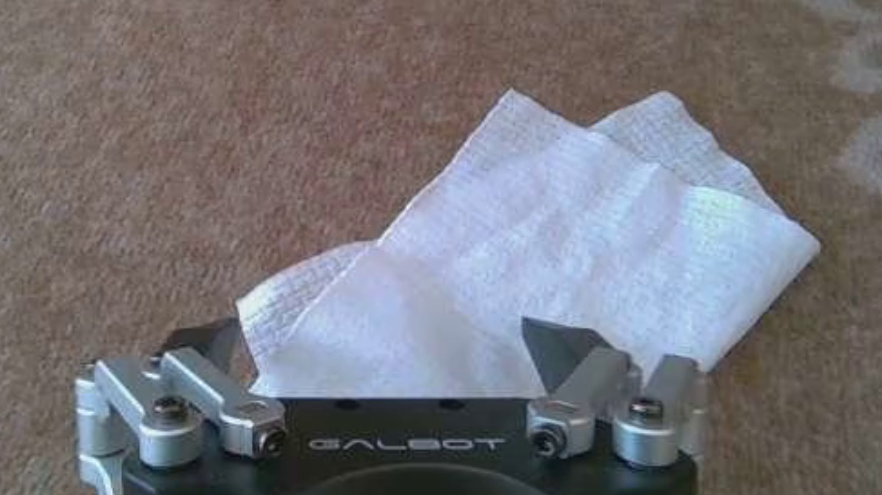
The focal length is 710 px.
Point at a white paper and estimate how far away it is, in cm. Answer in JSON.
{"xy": [556, 251], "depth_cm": 23.9}
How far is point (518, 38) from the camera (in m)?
0.296
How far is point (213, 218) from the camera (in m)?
0.258
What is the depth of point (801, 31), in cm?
29.4
